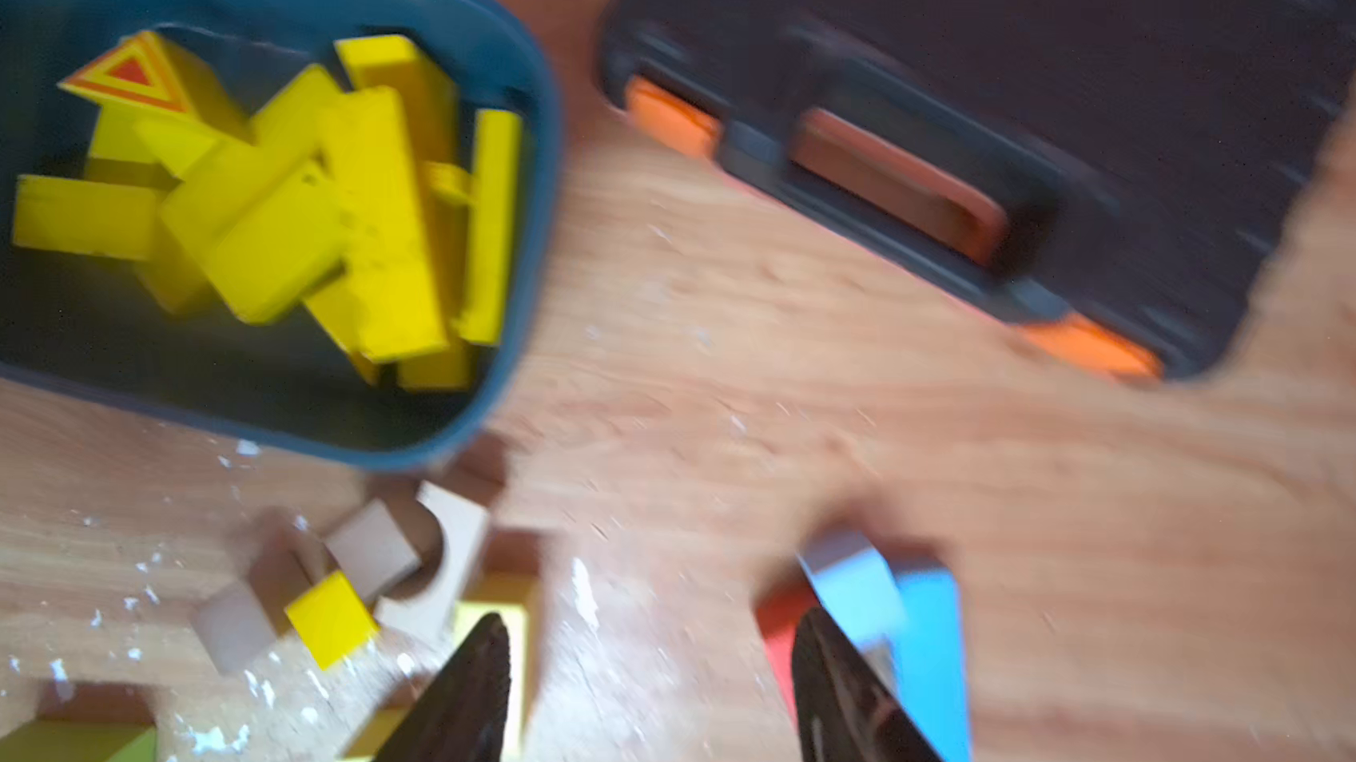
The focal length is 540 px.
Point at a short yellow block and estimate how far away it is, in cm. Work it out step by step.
Location: (77, 216)
Opposite edges: (82, 253), (89, 181)
Apparent size = sqrt((89 - 82)^2 + (253 - 181)^2) = 72 px
Real size: about 2.9 cm
Depth = focal length * real size / apparent size = 540 * 2.9 / 72 = 21.8 cm
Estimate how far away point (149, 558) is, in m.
0.261
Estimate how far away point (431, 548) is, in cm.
23.6
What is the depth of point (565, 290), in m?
0.258
